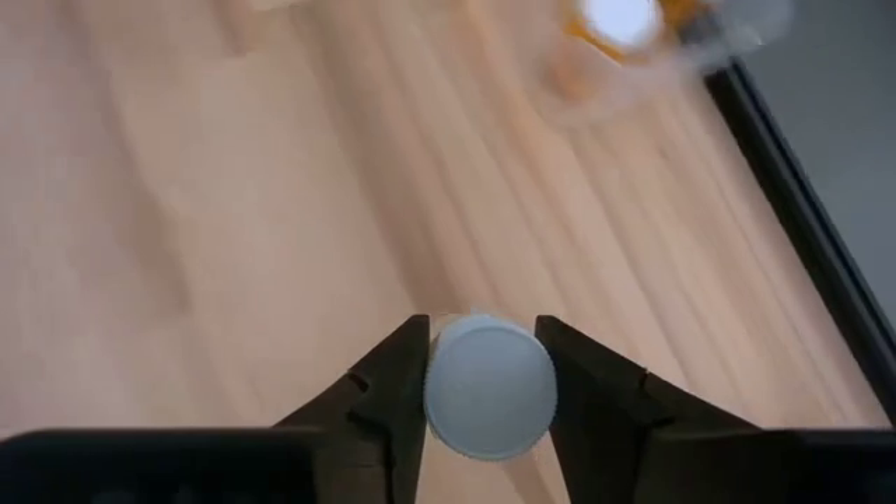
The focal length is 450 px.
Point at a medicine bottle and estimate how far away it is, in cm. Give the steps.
Location: (489, 385)
Opposite edges: (477, 458), (505, 319)
Size in pixels = √((505 - 477)² + (458 - 319)²) = 142 px
True size ≈ 2.6 cm
Depth = focal length × true size / size in pixels = 450 × 2.6 / 142 = 8.2 cm
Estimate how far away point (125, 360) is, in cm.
23.4
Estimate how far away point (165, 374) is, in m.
0.236
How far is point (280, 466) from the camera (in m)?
0.034
